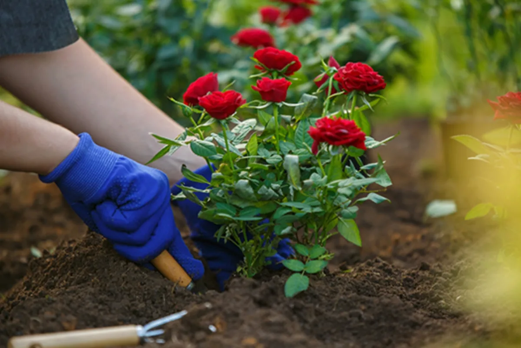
Q1. Given 30 inches, is the glove cuff ribbing @ (83,169) nearer the camera than that? (Y/N)
A1. N

Q2. What's the 3D distance the blue gardening glove @ (122,203) to the glove cuff ribbing @ (83,169), in inches?
A2. about 2.4 inches

Q3. Work out whether the red rose flower @ (336,133) or point (109,115) is the more distant one.
A3. point (109,115)

